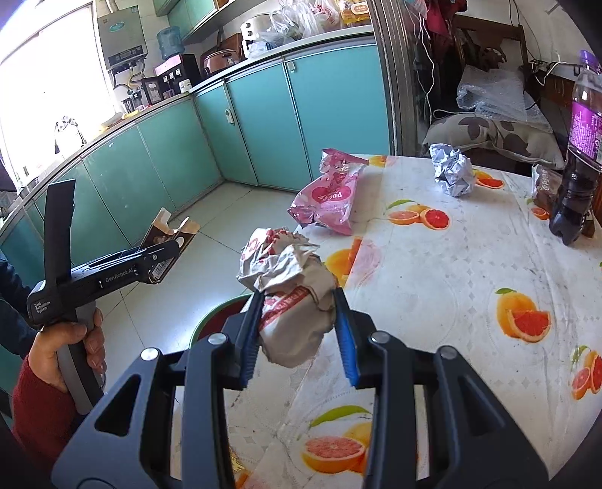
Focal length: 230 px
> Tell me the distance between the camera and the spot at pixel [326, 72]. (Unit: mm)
Roughly 699 mm
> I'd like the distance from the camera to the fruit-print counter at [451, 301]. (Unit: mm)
Roughly 163 mm
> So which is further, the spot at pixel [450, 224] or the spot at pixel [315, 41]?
The spot at pixel [315, 41]
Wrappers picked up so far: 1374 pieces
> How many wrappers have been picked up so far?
So far, 1374 pieces have been picked up.
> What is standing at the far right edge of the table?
A bottle of dark liquid
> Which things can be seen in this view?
There are crumpled wrappers, a bottle, a fruit-patterned table, a hand holding a black gripper tool, and kitchen cabinets.
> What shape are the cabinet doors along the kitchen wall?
Rectangular
